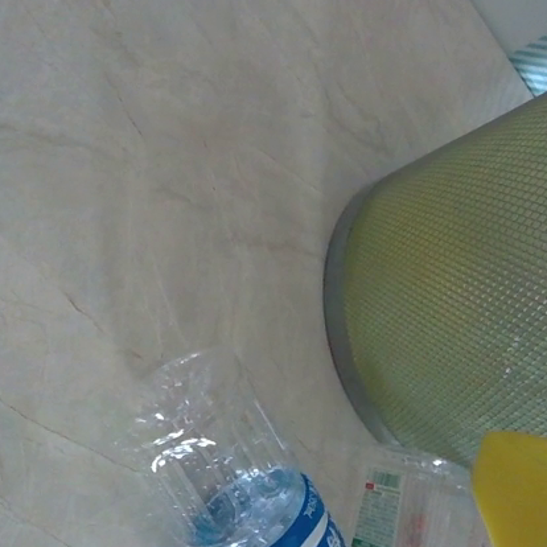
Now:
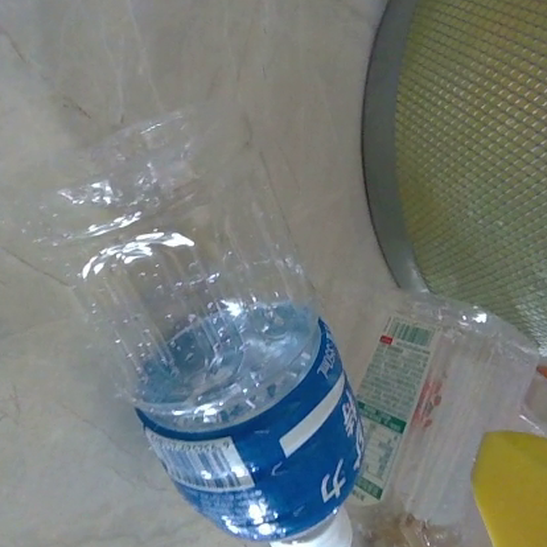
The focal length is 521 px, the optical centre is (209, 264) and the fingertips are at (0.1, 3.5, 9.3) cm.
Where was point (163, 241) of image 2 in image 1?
[197, 443]
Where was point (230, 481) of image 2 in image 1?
out of view
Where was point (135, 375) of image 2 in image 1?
[187, 529]
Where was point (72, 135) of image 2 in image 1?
[132, 371]
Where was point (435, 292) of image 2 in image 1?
[403, 443]
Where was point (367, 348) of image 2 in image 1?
[358, 494]
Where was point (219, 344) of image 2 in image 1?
[237, 502]
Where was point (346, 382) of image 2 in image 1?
[329, 520]
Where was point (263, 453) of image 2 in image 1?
out of view
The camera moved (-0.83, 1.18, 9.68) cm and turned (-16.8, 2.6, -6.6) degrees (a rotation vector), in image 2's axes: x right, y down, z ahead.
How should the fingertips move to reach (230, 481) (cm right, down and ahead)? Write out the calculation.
In image 1: out of view, so can't triangulate
Estimated depth ≈ 13.9 cm
Right of the camera = (x - centre x) · depth / focal length = (230 - 209) · 13.9 / 521 = 0.6 cm
Down from the camera = (y - centre y) · depth / focal length = (481 - 264) · 13.9 / 521 = 5.8 cm
From the fingertips = (right, down, depth) - fingertips = (0.6, 5.8, 13.9) - (0.1, 3.5, 9.3) = (0.5, 2.3, 4.6) cm
Would the fingertips close on that exact spot? no
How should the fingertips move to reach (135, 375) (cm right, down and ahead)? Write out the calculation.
In image 1: (187, 529)
Lens distortion: small, but the point shifts too little to triangulate reliably
Estimated depth ≈ 14.2 cm
Right of the camera = (x - centre x) · depth / focal length = (135 - 209) · 14.2 / 521 = -2.0 cm
Down from the camera = (y - centre y) · depth / focal length = (375 - 264) · 14.2 / 521 = 3.0 cm
From the fingertips = (right, down, depth) - fingertips = (-2.0, 3.0, 14.2) - (0.1, 3.5, 9.3) = (-2.1, -0.5, 4.9) cm
Would the fingertips close on that exact spot? no
